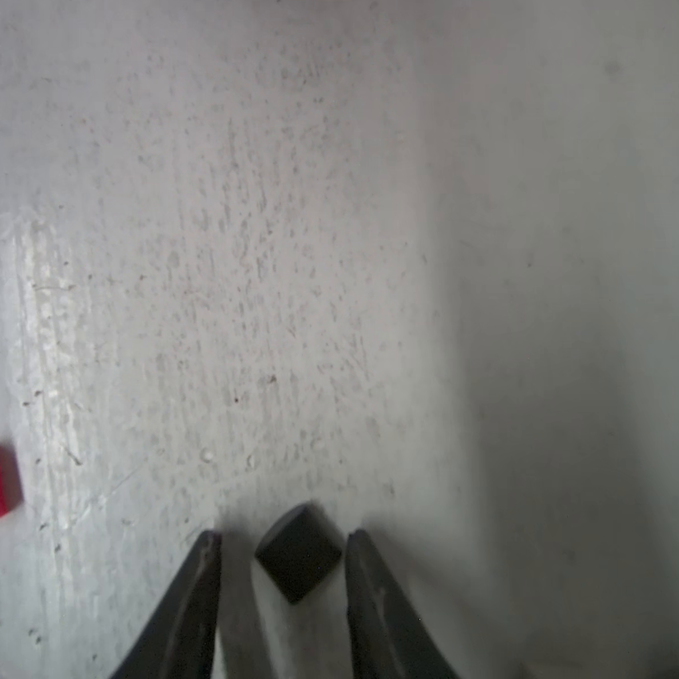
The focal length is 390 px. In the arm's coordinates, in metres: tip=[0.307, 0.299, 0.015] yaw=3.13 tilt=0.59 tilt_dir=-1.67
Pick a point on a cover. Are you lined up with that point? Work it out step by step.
Cover: pixel (299, 554)
Spot straight below the gripper: (286, 552)
Offset right in the picture ≈ 0.003 m
Offset up in the picture ≈ 0.000 m
Picture right, in the arm's axes = (cos(yaw), sin(yaw)) = (cos(3.13), sin(3.13)) = (-1.000, 0.012)
Picture up, in the arm's axes = (-sin(yaw), cos(yaw)) = (-0.012, -1.000)
Move = offset right × picture right + offset up × picture up = 0.003 × (-1.000, 0.012) + 0.000 × (-0.012, -1.000) = (-0.003, 0.000) m
Target = tip + move = (0.307, 0.299) + (-0.003, 0.000) = (0.304, 0.299) m
Length of the move = √((-0.003)² + 0.000²) = 0.003 m
Lined up (within 0.02 m)? 0.003 < 0.02, so yes
